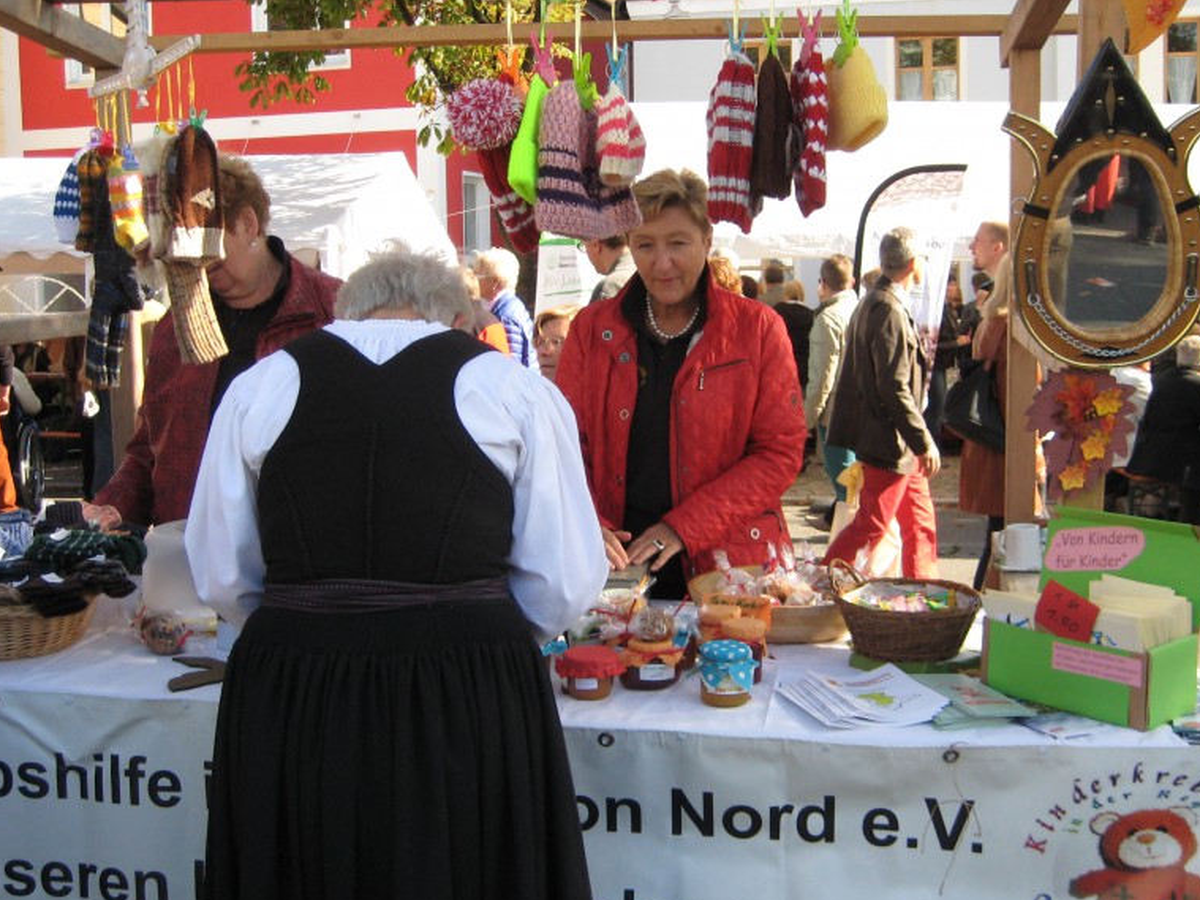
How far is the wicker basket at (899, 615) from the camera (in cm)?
257.6
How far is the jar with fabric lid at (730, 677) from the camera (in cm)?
239.8
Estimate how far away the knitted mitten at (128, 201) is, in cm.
301.6
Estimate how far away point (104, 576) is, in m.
2.76
